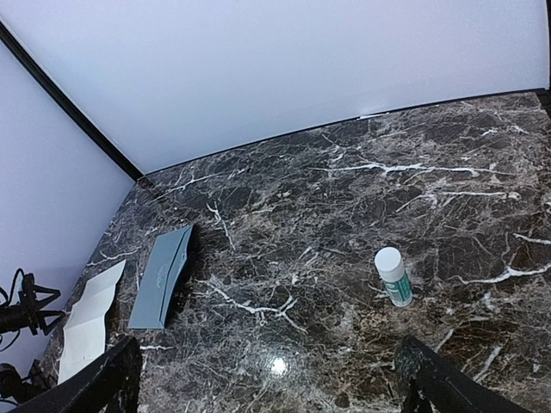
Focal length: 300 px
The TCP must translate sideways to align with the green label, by 12.2 centimetres right.
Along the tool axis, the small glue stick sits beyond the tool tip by 12.5 centimetres.
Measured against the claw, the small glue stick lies right.
